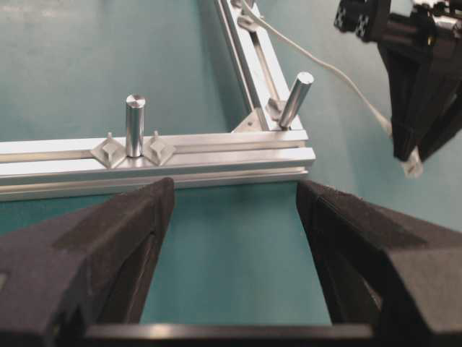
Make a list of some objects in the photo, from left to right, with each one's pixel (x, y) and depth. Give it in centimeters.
1. silver aluminum rail: [60, 168], 31.9 cm
2. silver metal bracket: [110, 152], 32.9 cm
3. silver metal pin: [136, 104], 29.5 cm
4. silver metal bracket: [156, 150], 33.8 cm
5. silver metal bracket: [245, 22], 45.4 cm
6. silver metal bracket: [252, 123], 38.8 cm
7. silver metal bracket: [274, 108], 39.6 cm
8. silver metal pin: [303, 82], 34.0 cm

